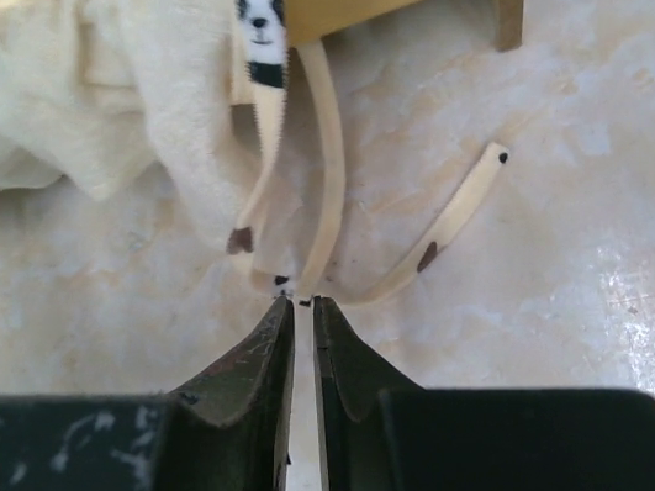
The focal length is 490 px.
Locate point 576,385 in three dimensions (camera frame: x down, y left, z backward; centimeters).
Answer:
(5.8, -10.4, -20.3)

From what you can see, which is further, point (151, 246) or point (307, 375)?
point (151, 246)

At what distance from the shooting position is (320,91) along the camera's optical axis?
0.234m

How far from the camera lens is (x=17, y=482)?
30 mm

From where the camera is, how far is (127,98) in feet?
0.593

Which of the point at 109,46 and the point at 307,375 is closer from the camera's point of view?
the point at 109,46

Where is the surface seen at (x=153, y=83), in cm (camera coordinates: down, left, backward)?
(-4.6, 4.9, -13.5)

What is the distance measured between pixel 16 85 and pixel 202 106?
0.088 m

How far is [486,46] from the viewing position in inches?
8.76

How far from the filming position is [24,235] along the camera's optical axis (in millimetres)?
316

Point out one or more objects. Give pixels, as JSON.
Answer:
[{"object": "tie straps", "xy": [325, 149]}]

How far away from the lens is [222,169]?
0.487 ft

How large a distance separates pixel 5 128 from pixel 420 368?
20.5cm

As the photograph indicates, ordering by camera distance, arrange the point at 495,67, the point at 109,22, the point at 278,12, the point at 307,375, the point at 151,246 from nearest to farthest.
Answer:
the point at 278,12 < the point at 109,22 < the point at 495,67 < the point at 307,375 < the point at 151,246

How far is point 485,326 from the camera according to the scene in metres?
0.217

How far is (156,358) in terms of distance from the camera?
276 mm

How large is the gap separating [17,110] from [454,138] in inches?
7.23

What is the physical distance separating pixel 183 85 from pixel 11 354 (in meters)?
0.274
